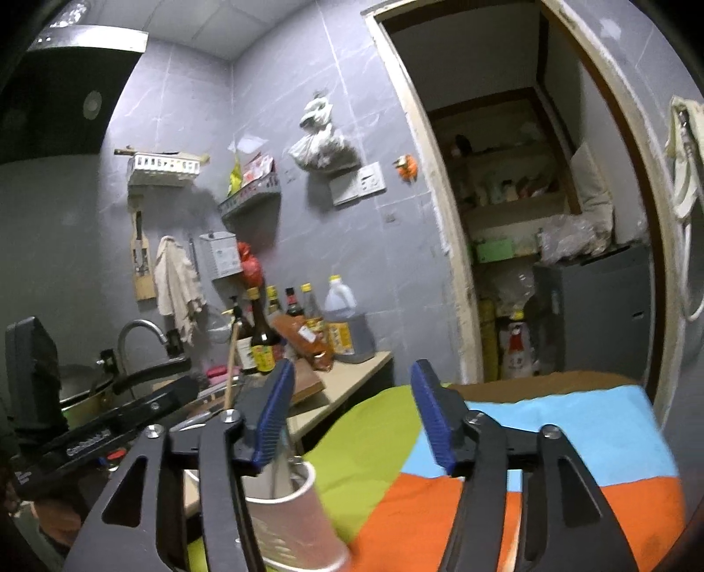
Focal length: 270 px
Compute the depth of the holder @ 299,515 in camera coordinates. Answer in centimeters. Answer: 13.7 centimeters, roughly.
When you look at this photo, can you tell me which of the two, pixel 386,78 or pixel 548,465, is positioned farther away from the camera that took it? Answer: My answer is pixel 386,78.
Checking: how far is pixel 313,443 from my camera right now? Answer in centimeters. Answer: It's about 47.8 centimeters away.
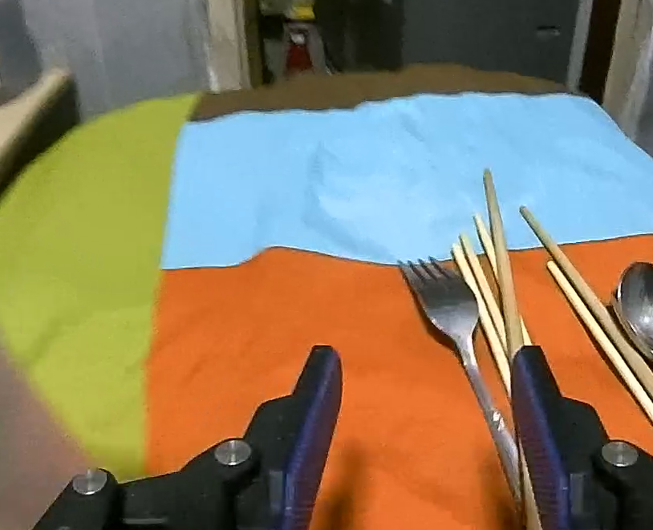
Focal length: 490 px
Compute the depth of the steel fork @ 460,333 in camera coordinates. Answer in centimeters. Answer: 20.4 centimeters, roughly.
When you look at this photo, can you tell me which of the two, pixel 122,274 or the steel spoon @ 652,309, is positioned farther away from the camera that took it? Answer: My answer is pixel 122,274.
Checking: how far is pixel 303,118 from my camera right now? Answer in centimeters. Answer: It's about 35.4 centimeters away.
